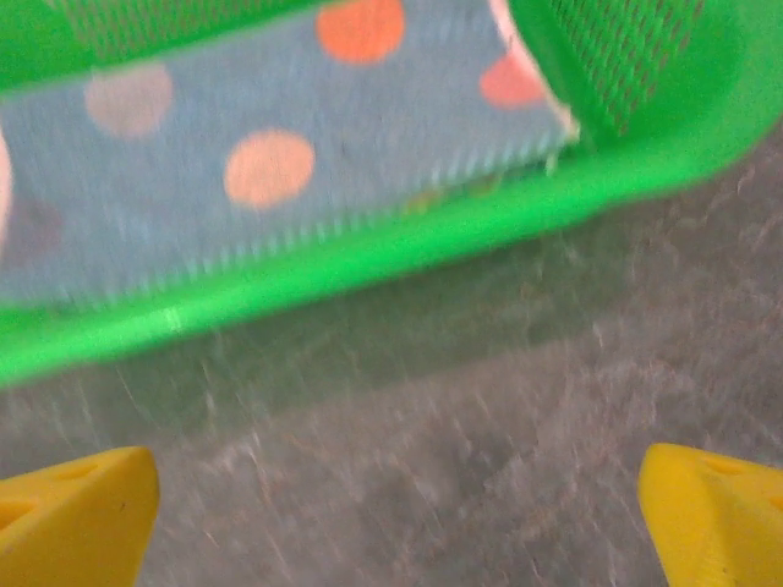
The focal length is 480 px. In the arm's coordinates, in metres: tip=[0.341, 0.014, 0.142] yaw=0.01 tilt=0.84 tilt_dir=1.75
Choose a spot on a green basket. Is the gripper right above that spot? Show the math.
Green basket: pixel (669, 84)
Spot straight below the gripper: (450, 473)
Gap right in the image ≈ 0.097 m
Gap up in the image ≈ 0.142 m
Image right, in the arm's axes = (cos(yaw), sin(yaw)) = (cos(0.01), sin(0.01)) = (1.000, 0.010)
Image up, in the arm's axes = (-sin(yaw), cos(yaw)) = (-0.010, 1.000)
Move = gap right · image right + gap up · image up = 0.097 · (1.000, 0.010) + 0.142 · (-0.010, 1.000) = (0.096, 0.143) m
Goal = tip + move = (0.341, 0.014) + (0.096, 0.143) = (0.437, 0.157) m
Length of the move = √(0.096² + 0.143²) = 0.172 m
Lined up (within 0.02 m)? 0.172 ≥ 0.02, so no
